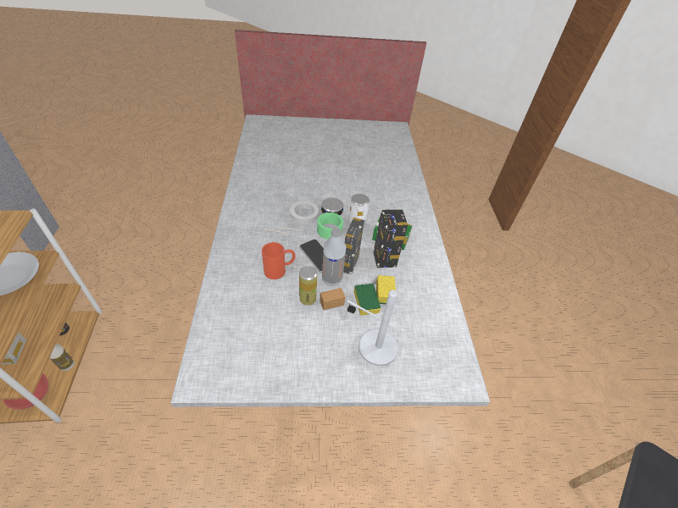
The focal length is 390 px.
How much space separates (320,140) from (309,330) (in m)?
1.052

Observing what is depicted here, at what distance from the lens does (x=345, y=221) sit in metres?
1.508

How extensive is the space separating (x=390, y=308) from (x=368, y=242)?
19.28 inches

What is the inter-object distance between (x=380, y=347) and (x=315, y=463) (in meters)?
0.719

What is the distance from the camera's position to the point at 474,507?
57.89 inches

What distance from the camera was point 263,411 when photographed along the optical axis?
5.444 ft

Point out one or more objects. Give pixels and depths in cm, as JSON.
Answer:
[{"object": "mug", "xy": [275, 264], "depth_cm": 123.9}, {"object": "bottle", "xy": [333, 258], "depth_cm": 119.0}, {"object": "can", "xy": [332, 206], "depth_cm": 151.0}]

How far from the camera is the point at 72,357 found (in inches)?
68.83

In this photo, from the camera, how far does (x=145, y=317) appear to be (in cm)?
192.6

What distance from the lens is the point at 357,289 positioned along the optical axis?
1.245m

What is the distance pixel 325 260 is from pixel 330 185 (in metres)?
0.536

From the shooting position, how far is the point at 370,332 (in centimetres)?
116.4

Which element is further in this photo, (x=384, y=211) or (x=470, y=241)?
(x=470, y=241)

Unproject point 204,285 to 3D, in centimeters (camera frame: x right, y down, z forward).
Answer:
(-42.9, 10.1, 125.5)

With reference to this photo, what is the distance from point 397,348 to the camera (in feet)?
3.717

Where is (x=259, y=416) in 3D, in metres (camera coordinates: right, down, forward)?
(-0.331, 0.681, 1.642)

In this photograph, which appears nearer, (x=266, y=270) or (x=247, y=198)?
(x=266, y=270)

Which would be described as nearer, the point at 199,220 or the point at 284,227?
the point at 284,227
